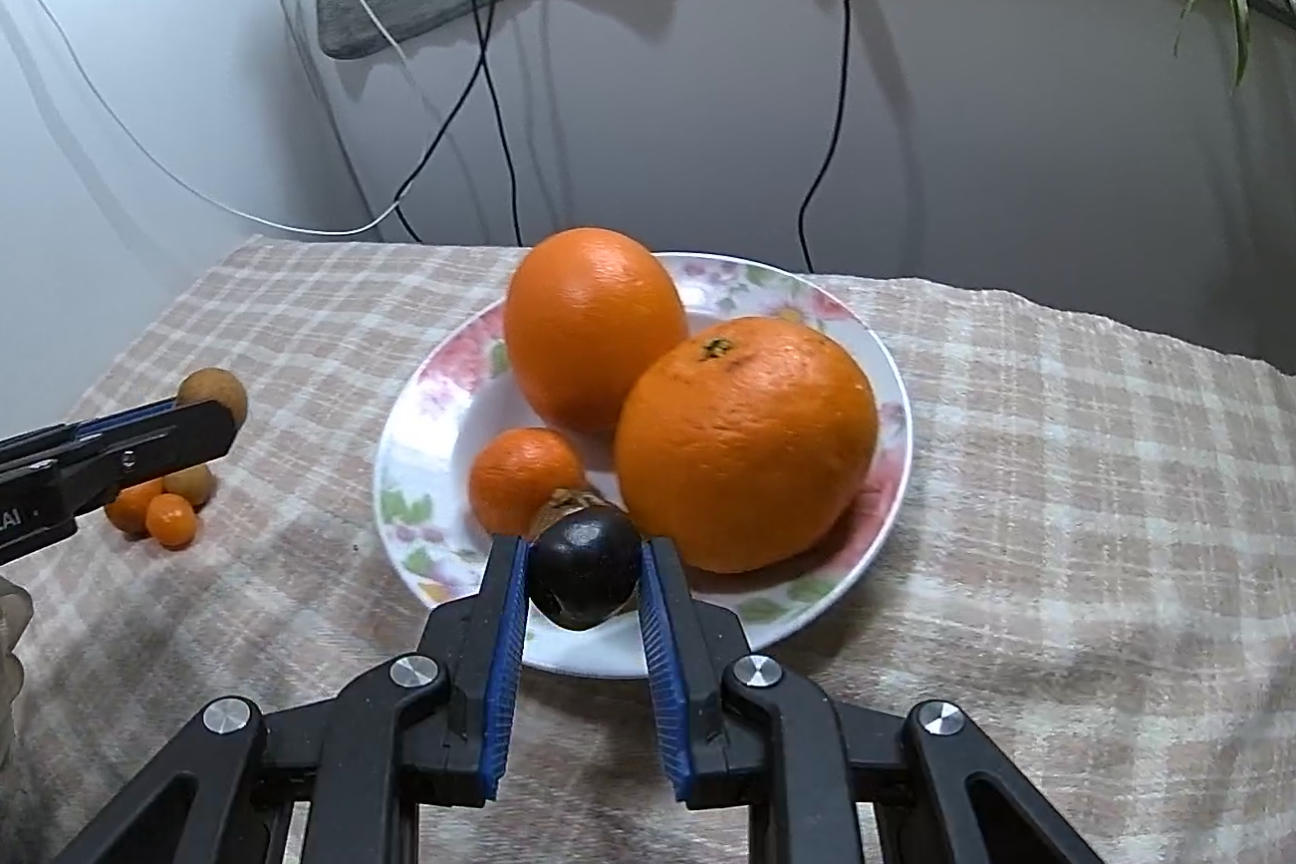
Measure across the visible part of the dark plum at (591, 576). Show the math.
Actual span ≈ 2.2 cm
Edges: (555, 521), (615, 612)
Span in the image = √((615 - 555)² + (612 - 521)²) = 109 px
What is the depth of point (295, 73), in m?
0.510
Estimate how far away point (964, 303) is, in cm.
24.9
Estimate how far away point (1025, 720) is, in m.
0.121
